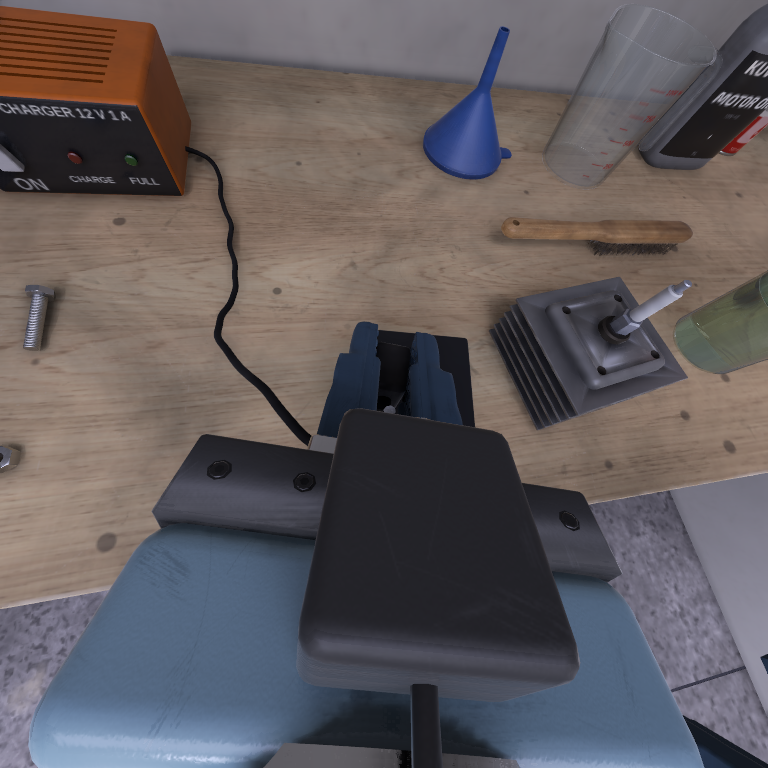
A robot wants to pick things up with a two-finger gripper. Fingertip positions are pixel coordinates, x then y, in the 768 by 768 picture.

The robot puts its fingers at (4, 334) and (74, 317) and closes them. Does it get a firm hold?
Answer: Yes

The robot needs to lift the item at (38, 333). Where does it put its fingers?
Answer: [[19, 320], [60, 321]]

